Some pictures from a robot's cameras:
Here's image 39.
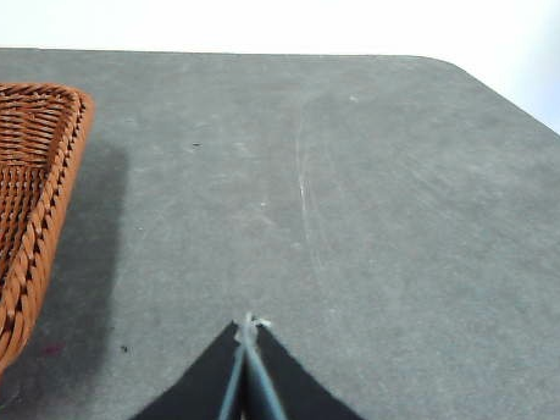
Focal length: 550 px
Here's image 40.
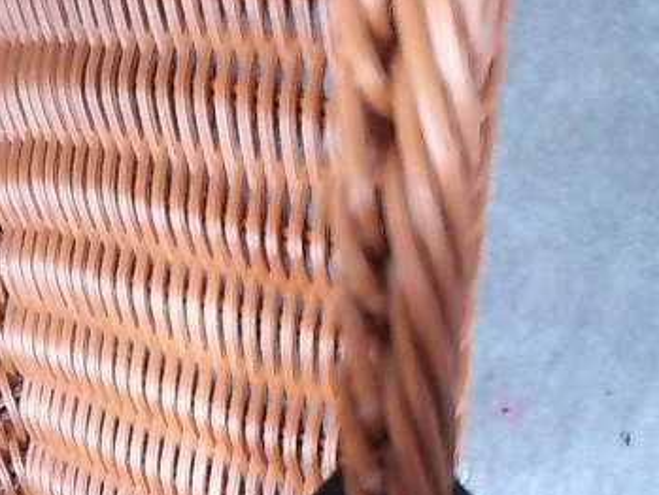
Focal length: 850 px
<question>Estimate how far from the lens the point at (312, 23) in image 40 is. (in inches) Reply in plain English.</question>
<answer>The distance between the lens and the point at (312, 23) in image 40 is 6.6 inches.</answer>
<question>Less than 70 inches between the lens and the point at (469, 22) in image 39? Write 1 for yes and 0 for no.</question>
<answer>1</answer>
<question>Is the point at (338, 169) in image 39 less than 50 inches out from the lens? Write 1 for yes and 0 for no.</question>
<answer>1</answer>
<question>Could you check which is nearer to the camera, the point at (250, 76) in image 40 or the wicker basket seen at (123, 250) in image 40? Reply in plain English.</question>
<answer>Looking at the point at (250, 76) in image 40 and the wicker basket seen at (123, 250) in image 40, what sits nearer the lens is the point at (250, 76) in image 40.</answer>
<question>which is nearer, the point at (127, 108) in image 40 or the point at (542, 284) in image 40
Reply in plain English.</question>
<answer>In the comparison between the point at (127, 108) in image 40 and the point at (542, 284) in image 40, the closer to the camera is the point at (127, 108) in image 40.</answer>
